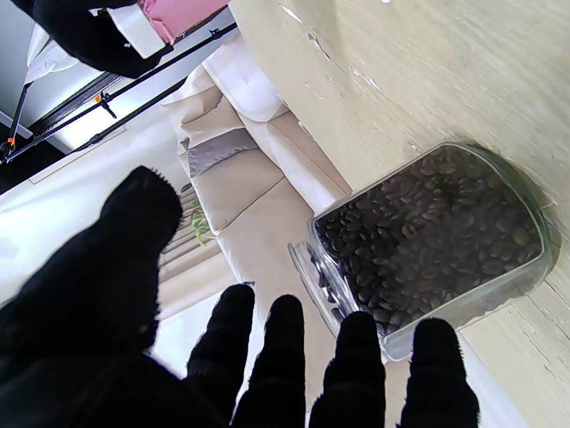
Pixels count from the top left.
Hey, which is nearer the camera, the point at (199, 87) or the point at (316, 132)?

The point at (316, 132)

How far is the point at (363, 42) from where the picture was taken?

295 mm

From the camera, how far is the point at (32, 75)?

1704 mm

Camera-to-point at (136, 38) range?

346 mm

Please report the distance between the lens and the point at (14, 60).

2392 mm

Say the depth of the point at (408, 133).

304 mm

